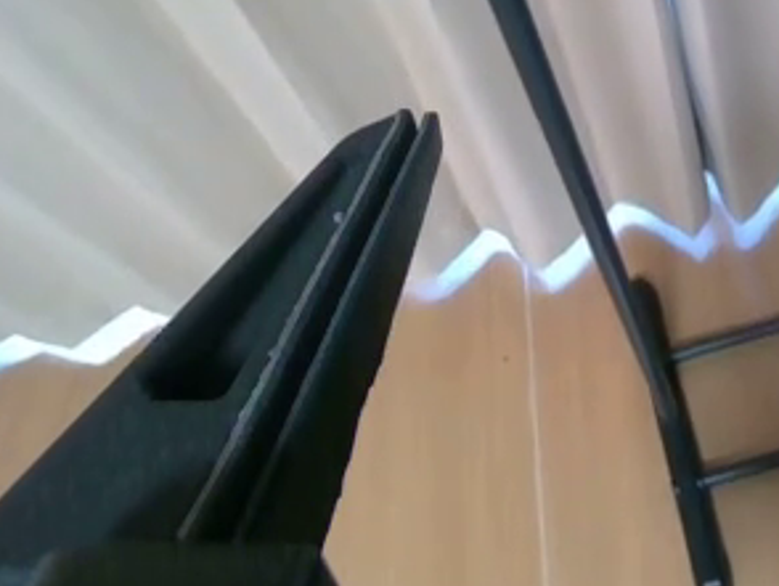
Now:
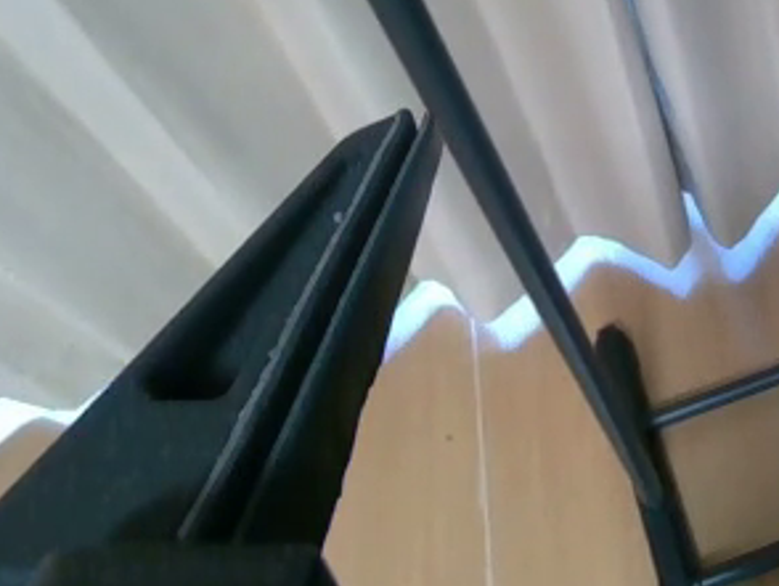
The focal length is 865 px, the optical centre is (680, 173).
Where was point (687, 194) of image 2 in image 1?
[709, 175]
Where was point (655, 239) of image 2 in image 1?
[681, 210]
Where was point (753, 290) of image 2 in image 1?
[759, 255]
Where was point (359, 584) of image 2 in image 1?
[433, 469]
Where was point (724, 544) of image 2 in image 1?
[725, 453]
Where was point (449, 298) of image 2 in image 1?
[505, 246]
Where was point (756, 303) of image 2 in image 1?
[761, 266]
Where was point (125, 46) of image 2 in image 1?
[291, 48]
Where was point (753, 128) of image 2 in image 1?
[769, 128]
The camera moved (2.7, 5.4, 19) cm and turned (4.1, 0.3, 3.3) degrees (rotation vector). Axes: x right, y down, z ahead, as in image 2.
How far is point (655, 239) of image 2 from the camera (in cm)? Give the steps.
Match in image 1: (681, 210)
Lens distortion: small
Without the rotation = (681, 210) rotated by (-4.1, -0.3, -3.3) degrees = (680, 272)
Disparity in y = 272 - 239 = 33 px
Pixels from centre = 272 - 173 = 99 px
Depth = (focal length * move down - pixels from centre * move ahead) / disparity = (865 * 5.4 - 99 * 19) / 33 = (4671 - 1881) / 33 = 2790 / 33 = 84.5 cm
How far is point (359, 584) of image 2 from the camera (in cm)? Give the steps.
Match in image 1: (433, 469)
Lens distortion: small
Without the rotation = (433, 469) rotated by (-4.1, -0.3, -3.3) degrees = (441, 555)
Disparity in x = 441 - 359 = 82 px
Pixels from centre = 441 - 680 = -239 px
Depth = (focal length * move right - pixels from centre * move ahead) / disparity = (865 * 2.7 - (-239) * 19) / 82 = (2335.5 - (-4541)) / 82 = 6876.5 / 82 = 83.9 cm
